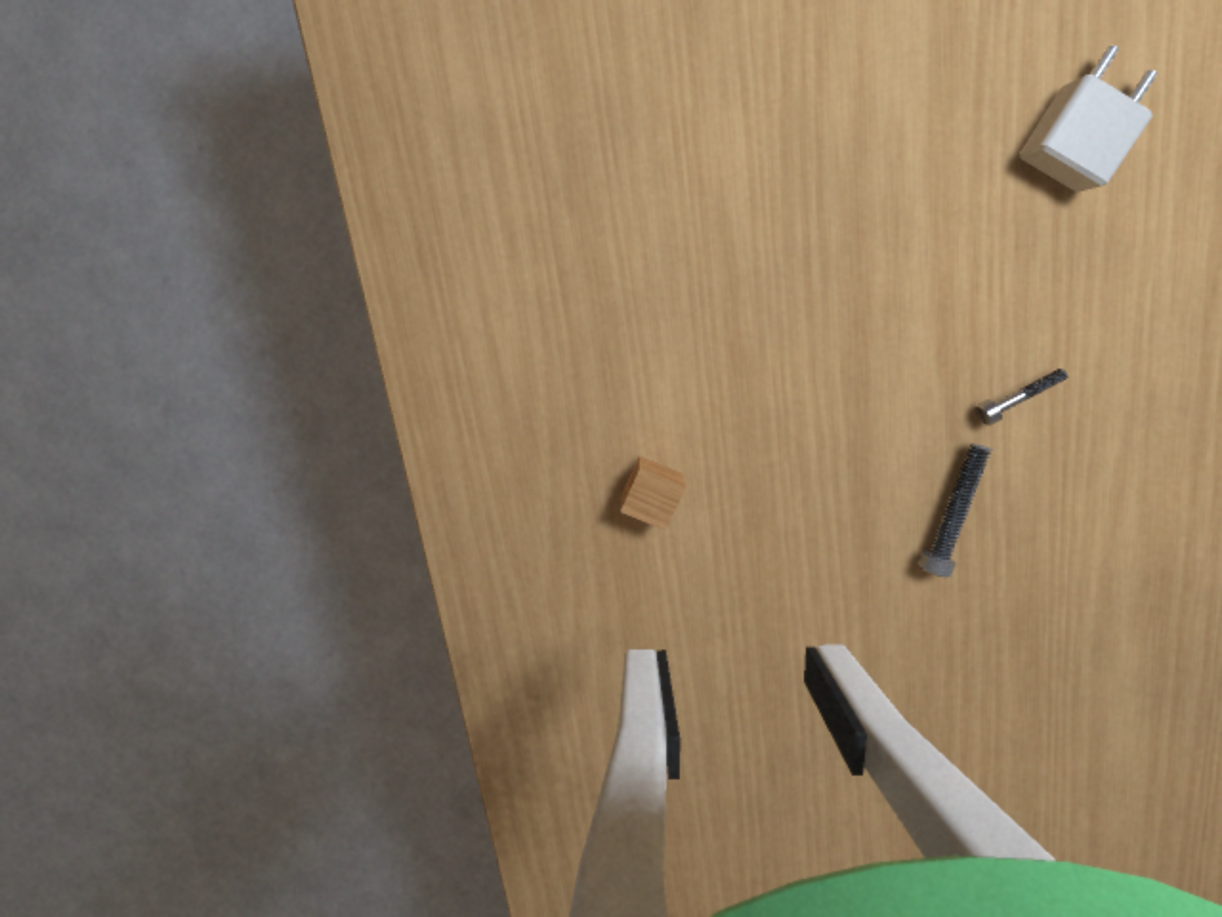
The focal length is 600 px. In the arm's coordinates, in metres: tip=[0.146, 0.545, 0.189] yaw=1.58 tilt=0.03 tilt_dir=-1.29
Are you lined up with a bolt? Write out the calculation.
Bolt: at (955, 514)
Spot straight below the gripper: (680, 481)
Offset right in the image ≈ 0.129 m
Offset up in the image ≈ -0.016 m
Image right, in the arm's axes = (cos(yaw), sin(yaw)) = (cos(1.58), sin(1.58)) = (-0.009, 1.000)
Image up, in the arm's axes = (-sin(yaw), cos(yaw)) = (-1.000, -0.009)
Move = offset right × image right + offset up × image up = 0.129 × (-0.009, 1.000) + (-0.016) × (-1.000, -0.009) = (0.015, 0.129) m
Target = tip + move = (0.146, 0.545) + (0.015, 0.129) = (0.161, 0.674) m
Length of the move = √(0.015² + 0.129²) = 0.130 m
Lined up (within 0.02 m)? 0.130 ≥ 0.02, so no
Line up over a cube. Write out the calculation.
Cube: at (652, 493)
Spot straight below the gripper: (680, 481)
Offset right in the image ≈ -0.015 m
Offset up in the image ≈ 0.001 m
Image right, in the arm's axes = (cos(yaw), sin(yaw)) = (cos(1.58), sin(1.58)) = (-0.009, 1.000)
Image up, in the arm's axes = (-sin(yaw), cos(yaw)) = (-1.000, -0.009)
Move = offset right × image right + offset up × image up = -0.015 × (-0.009, 1.000) + 0.001 × (-1.000, -0.009) = (-0.001, -0.015) m
Target = tip + move = (0.146, 0.545) + (-0.001, -0.015) = (0.145, 0.530) m
Length of the move = √((-0.001)² + (-0.015)²) = 0.015 m
Lined up already (within 0.02 m)? 0.015 < 0.02, so yes
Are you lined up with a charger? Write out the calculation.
Charger: at (1089, 128)
Spot straight below the gripper: (680, 481)
Offset right in the image ≈ 0.159 m
Offset up in the image ≈ 0.148 m
Image right, in the arm's axes = (cos(yaw), sin(yaw)) = (cos(1.58), sin(1.58)) = (-0.009, 1.000)
Image up, in the arm's axes = (-sin(yaw), cos(yaw)) = (-1.000, -0.009)
Move = offset right × image right + offset up × image up = 0.159 × (-0.009, 1.000) + 0.148 × (-1.000, -0.009) = (-0.149, 0.158) m
Target = tip + move = (0.146, 0.545) + (-0.149, 0.158) = (-0.003, 0.703) m
Length of the move = √((-0.149)² + 0.158²) = 0.217 m
Lined up (within 0.02 m)? 0.217 ≥ 0.02, so no
